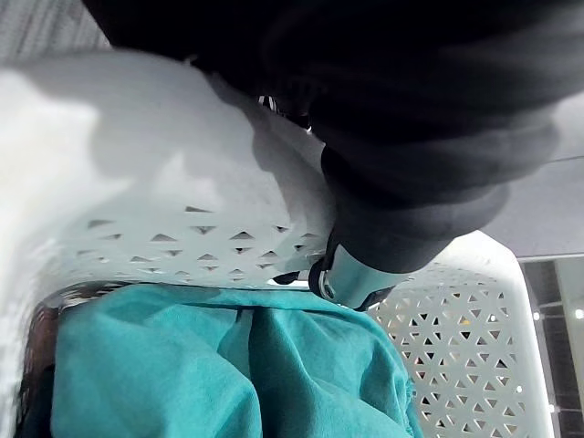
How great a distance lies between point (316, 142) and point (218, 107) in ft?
0.09

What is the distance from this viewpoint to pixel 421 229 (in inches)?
2.46

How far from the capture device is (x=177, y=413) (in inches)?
3.19

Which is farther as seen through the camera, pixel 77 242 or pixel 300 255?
pixel 300 255

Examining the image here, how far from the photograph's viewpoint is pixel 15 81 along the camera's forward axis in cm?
4.5

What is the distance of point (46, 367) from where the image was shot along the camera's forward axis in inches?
3.50

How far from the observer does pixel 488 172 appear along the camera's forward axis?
0.167 feet

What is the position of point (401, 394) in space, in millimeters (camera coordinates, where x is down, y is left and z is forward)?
(112, -68, 185)

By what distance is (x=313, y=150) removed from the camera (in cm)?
7.3

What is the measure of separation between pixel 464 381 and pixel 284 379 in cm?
16.9

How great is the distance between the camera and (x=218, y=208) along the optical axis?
0.209 ft

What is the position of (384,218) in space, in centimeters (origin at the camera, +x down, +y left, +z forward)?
(-0.2, -2.0, 6.3)

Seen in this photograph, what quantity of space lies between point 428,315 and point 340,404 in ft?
0.47

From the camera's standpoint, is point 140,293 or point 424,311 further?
point 424,311

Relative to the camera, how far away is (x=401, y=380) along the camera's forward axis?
19.1cm

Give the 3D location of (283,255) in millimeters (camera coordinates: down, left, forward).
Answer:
(9, 5, 91)

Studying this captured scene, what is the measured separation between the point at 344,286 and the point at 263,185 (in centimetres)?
4.5

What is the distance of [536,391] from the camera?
0.594ft

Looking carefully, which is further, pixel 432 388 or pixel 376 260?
pixel 432 388

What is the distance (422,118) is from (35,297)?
0.325 feet

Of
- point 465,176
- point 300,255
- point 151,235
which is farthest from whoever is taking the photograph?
point 300,255

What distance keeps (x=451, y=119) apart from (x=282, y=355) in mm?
113

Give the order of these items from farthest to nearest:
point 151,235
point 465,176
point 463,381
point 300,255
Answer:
point 463,381 > point 300,255 > point 151,235 > point 465,176
